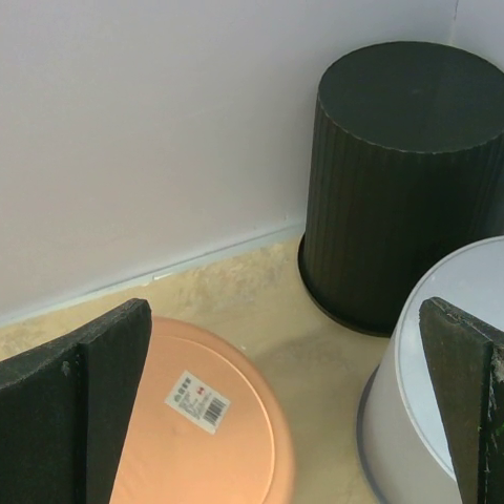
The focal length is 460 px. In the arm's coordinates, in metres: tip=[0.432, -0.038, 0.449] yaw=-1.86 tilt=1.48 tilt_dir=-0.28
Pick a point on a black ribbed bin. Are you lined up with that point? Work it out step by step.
Black ribbed bin: at (418, 104)
Spot straight below the gripper: (343, 482)
Offset right in the picture ≈ 0.101 m
Offset up in the picture ≈ 0.272 m
Picture right, in the arm's axes = (cos(yaw), sin(yaw)) = (cos(-1.86), sin(-1.86)) = (-0.285, -0.958)
Picture up, in the arm's axes = (-sin(yaw), cos(yaw)) = (0.958, -0.285)
Move = offset right × picture right + offset up × picture up = 0.101 × (-0.285, -0.958) + 0.272 × (0.958, -0.285) = (0.232, -0.174) m
Goal = tip + move = (0.432, -0.038) + (0.232, -0.174) = (0.664, -0.212) m
Length of the move = √(0.232² + (-0.174)²) = 0.290 m
Lined up (within 0.02 m)? 0.290 ≥ 0.02, so no
